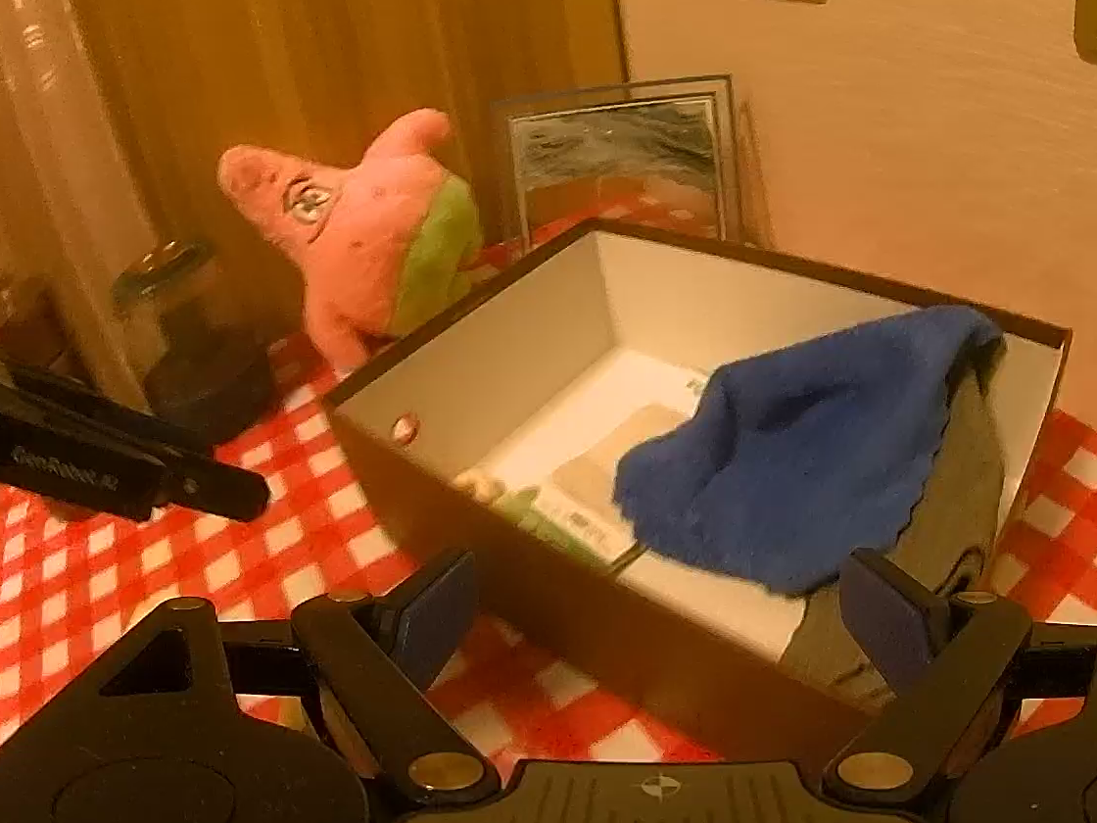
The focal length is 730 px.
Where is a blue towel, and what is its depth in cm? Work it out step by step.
Position in the image: (799, 465)
Opposite edges: (643, 544), (949, 381)
Size in pixels = √((949 - 643)² + (544 - 381)²) = 347 px
Actual size ≈ 18.7 cm
Distance = focal length × actual size / size in pixels = 730 × 18.7 / 347 = 39.3 cm
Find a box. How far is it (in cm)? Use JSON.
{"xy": [609, 328], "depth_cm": 56.8}
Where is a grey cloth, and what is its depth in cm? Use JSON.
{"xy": [952, 527], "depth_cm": 28.4}
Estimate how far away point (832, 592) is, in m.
0.35
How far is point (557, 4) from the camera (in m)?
0.68
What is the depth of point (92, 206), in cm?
49.2
